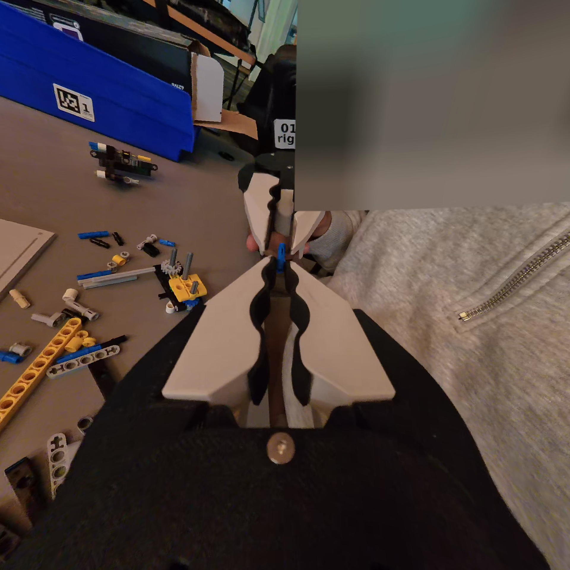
Of the spot at (18, 367) and the spot at (161, 27), which one is farther from the camera?
Answer:
the spot at (161, 27)
what depth is the spot at (261, 342) at
Answer:
80 mm
The spot at (268, 106) — depth?
Answer:
1495 mm
Tell me how far into the scene the spot at (40, 358) sits, measured from the camera.
Answer:
151 mm
From the spot at (18, 367), how far is the spot at (336, 393)?
Answer:
201 mm
What's the camera's distance to the spot at (336, 393)?
Answer:
65 mm
Camera distance of the spot at (112, 305)?
Answer:
200 mm
